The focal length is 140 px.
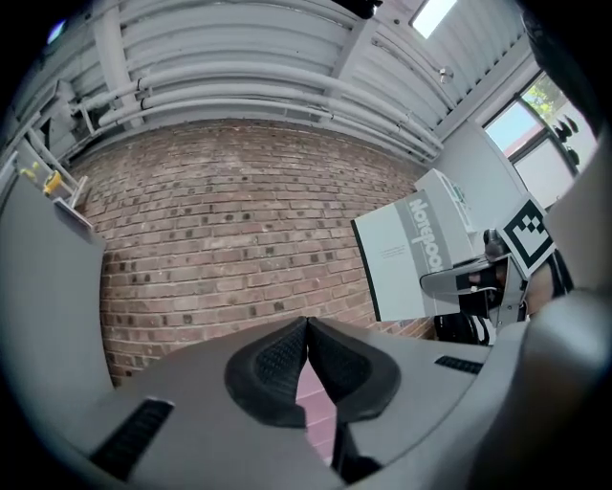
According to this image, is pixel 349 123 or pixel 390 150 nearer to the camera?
pixel 349 123

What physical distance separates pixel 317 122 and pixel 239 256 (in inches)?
56.90

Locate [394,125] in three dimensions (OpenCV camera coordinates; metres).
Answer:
(0.962, -1.310, 1.161)

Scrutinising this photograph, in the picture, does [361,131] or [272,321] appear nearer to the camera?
[272,321]

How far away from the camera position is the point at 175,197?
55.9 cm

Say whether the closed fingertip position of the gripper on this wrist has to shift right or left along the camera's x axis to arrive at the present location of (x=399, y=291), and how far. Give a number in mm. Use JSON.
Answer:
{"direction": "right", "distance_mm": 145}

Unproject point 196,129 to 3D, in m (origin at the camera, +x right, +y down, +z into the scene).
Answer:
(-0.820, -0.869, 0.748)

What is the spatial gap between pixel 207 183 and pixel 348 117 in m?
1.360

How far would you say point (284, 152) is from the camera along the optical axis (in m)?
0.877

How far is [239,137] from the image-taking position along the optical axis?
2.693ft

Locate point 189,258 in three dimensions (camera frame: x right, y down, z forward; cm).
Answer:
(-48.2, 5.5, 50.4)

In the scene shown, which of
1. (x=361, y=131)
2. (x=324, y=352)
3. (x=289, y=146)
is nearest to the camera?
(x=324, y=352)

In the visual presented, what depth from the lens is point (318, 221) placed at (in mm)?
755

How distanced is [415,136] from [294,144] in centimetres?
175.1

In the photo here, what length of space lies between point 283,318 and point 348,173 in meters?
1.033

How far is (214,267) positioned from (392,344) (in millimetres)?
626

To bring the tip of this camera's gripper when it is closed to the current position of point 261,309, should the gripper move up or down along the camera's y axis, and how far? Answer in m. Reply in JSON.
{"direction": "down", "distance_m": 0.199}

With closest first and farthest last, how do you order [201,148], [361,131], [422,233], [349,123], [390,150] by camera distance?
[422,233] → [201,148] → [349,123] → [361,131] → [390,150]

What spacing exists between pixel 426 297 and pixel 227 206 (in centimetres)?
77.1

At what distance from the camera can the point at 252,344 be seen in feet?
0.214

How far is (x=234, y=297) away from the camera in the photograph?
51.4 centimetres

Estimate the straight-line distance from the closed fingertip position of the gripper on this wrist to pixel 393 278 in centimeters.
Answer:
17.3

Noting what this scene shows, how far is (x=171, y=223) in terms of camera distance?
51.9 centimetres

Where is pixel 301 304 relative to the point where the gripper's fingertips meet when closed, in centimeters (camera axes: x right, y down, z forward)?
(-2.7, 19.7, 47.4)

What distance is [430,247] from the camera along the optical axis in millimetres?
177

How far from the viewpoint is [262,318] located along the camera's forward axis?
0.520 m

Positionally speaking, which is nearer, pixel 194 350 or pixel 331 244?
pixel 194 350
